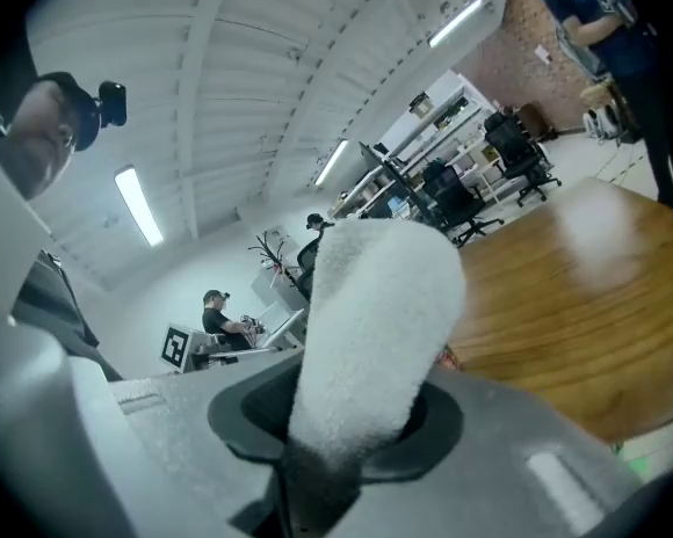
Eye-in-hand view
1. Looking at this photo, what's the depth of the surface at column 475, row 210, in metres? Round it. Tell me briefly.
Roughly 1.5 metres.
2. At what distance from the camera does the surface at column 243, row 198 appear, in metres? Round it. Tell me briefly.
The surface at column 243, row 198 sits about 2.8 metres away.
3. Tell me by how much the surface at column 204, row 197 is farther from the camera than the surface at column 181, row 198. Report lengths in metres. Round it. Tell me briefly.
Just about 0.4 metres.
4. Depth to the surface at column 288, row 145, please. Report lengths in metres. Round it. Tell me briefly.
It's 2.2 metres away.
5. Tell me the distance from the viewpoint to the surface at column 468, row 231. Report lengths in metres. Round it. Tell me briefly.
I'd estimate 1.8 metres.
